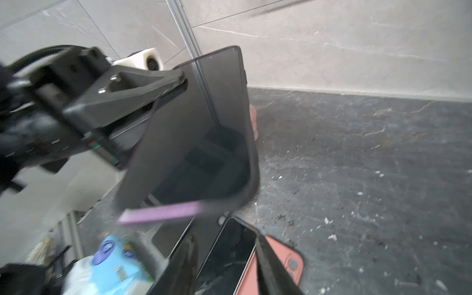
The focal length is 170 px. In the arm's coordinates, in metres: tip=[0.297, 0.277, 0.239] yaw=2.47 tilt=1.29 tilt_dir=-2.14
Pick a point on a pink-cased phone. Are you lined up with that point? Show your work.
Pink-cased phone: pixel (290, 259)
Spot straight below the gripper: (228, 242)
Offset right in the image ≈ 0.028 m
Offset up in the image ≈ 0.044 m, after correcting for the viewing angle (in raw pixels, the point is below the landing spot)
Image right, in the arm's axes = (cos(yaw), sin(yaw)) = (cos(2.47), sin(2.47)) = (-0.783, 0.622)
Image up, in the arm's axes = (-sin(yaw), cos(yaw)) = (-0.622, -0.783)
Move = offset right · image right + offset up · image up = 0.028 · (-0.783, 0.622) + 0.044 · (-0.622, -0.783) = (-0.049, -0.017) m
New position = tip + move = (0.297, 0.277) + (-0.049, -0.017) = (0.248, 0.260) m
Distance to move = √((-0.049)² + (-0.017)²) = 0.052 m
Lined up (within 0.02 m)? 0.052 ≥ 0.02, so no
